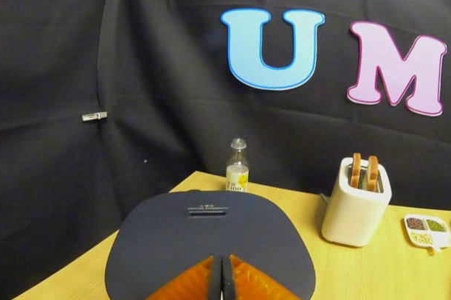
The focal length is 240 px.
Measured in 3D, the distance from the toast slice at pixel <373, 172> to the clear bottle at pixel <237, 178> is 35.4 centimeters.
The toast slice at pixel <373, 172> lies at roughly 43.2 centimeters from the camera.
